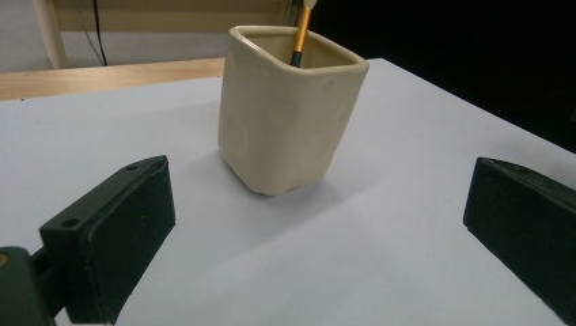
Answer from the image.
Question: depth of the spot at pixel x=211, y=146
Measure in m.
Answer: 0.274 metres

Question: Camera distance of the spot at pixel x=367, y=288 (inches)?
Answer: 7.7 inches

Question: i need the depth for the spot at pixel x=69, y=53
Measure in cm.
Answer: 174.2 centimetres

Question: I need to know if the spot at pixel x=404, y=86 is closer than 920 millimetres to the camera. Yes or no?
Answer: yes

